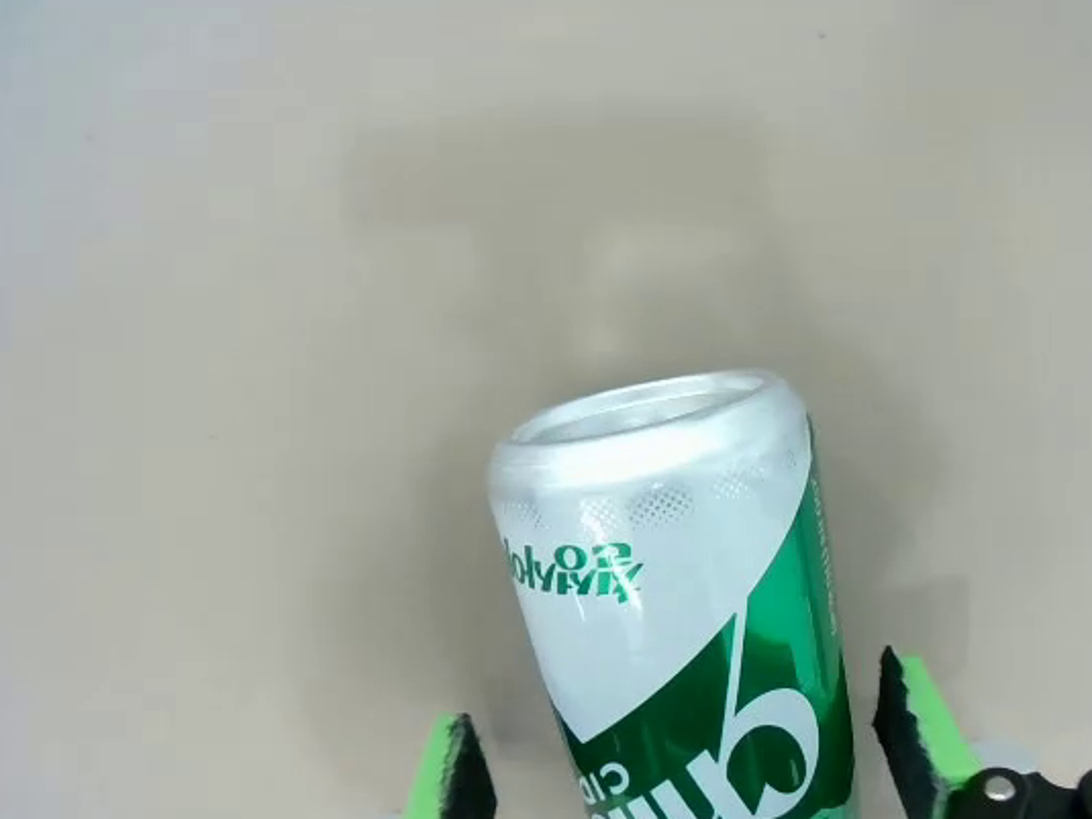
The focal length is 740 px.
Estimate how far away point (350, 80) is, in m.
0.12
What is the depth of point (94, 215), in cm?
12.2
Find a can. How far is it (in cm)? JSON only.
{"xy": [684, 707], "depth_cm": 10.1}
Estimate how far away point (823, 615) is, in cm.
10.9
